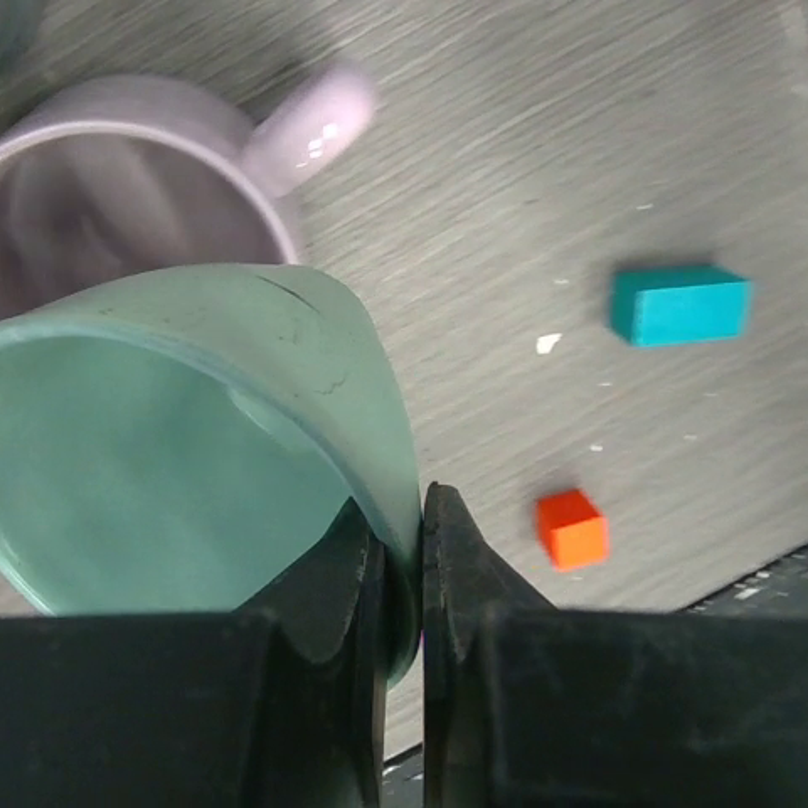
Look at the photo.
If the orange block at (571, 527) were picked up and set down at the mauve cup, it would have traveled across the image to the left.
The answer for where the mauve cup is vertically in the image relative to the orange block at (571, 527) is up.
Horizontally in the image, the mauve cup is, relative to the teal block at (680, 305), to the left.
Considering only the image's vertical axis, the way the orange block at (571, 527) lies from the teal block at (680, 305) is down.
